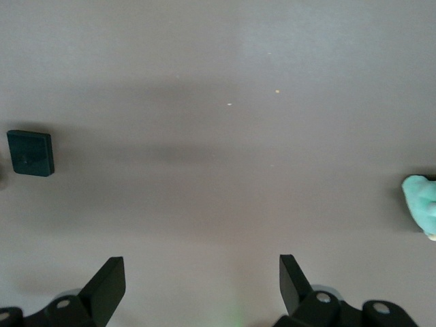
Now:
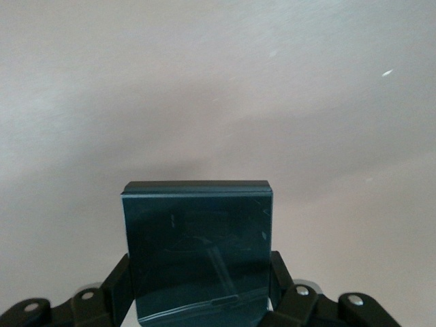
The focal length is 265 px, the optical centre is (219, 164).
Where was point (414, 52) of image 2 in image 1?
[244, 97]
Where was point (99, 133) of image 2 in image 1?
[89, 82]
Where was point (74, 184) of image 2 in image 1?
[69, 102]
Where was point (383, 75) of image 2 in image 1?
[227, 105]
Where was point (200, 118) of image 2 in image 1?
[138, 92]
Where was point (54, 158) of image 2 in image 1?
[64, 85]
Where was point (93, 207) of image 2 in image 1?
[74, 117]
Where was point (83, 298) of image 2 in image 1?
on the gripper
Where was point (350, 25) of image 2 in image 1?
[216, 74]
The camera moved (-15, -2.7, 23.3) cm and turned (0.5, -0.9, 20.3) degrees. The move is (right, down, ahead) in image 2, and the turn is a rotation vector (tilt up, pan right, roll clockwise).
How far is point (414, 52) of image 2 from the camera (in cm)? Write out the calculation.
Same point in image 1: (244, 97)
Lens distortion: small
Without the rotation = (244, 97) rotated by (-0.5, 0.9, -20.3) degrees = (224, 94)
Parallax in x = 224 - 414 = -190 px
Pixels from centre = 224 - 219 = 5 px
Depth = (focal length · move right - pixels from centre · move ahead) / parallax = (265 · (-15) - 5 · 23.3) / (-190) = (-3975 - 116.5) / (-190) = -4091.5 / (-190) = 21.5 cm
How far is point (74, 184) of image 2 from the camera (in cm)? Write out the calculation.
Same point in image 1: (69, 102)
Lens distortion: small
Without the rotation = (69, 102) rotated by (-0.5, 0.9, -20.3) degrees = (63, 159)
Parallax in y = 159 - 184 = -25 px
Pixels from centre = 159 - 164 = -5 px
Depth = (focal length · move down - pixels from centre · move ahead) / parallax = (265 · (-2.7) - (-5) · 23.3) / (-25) = (-715.5 - (-116.5)) / (-25) = -599 / (-25) = 24.0 cm
